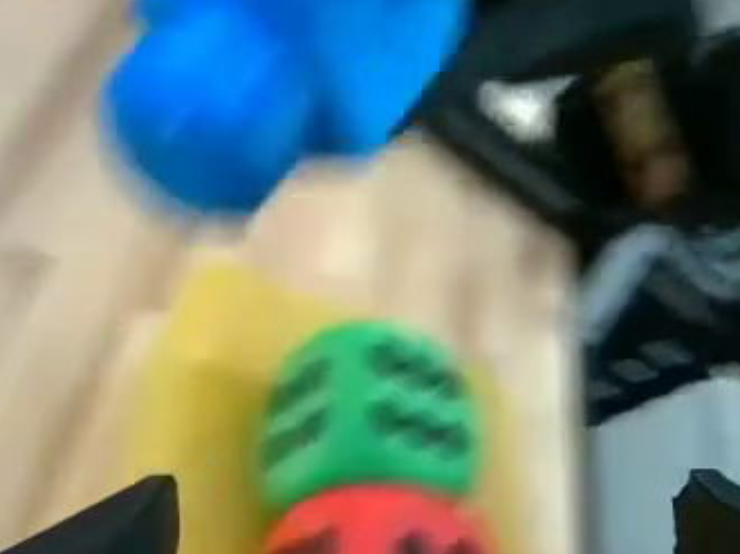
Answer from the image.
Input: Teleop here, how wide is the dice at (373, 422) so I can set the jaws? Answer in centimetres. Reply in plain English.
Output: Width-wise, the dice at (373, 422) comes in at 10.0 cm.
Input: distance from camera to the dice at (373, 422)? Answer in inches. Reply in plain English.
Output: From where the picture was taken, the dice at (373, 422) is about 11.9 in away.
